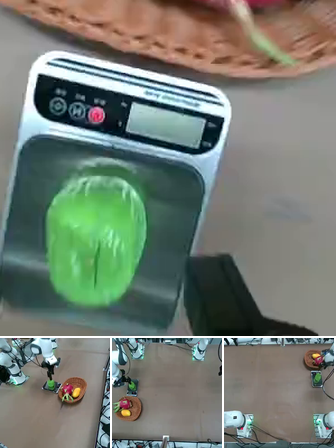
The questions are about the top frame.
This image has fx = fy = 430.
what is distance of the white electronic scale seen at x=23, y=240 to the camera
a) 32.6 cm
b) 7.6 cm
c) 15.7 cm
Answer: a
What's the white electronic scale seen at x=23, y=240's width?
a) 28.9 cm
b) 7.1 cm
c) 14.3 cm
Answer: c
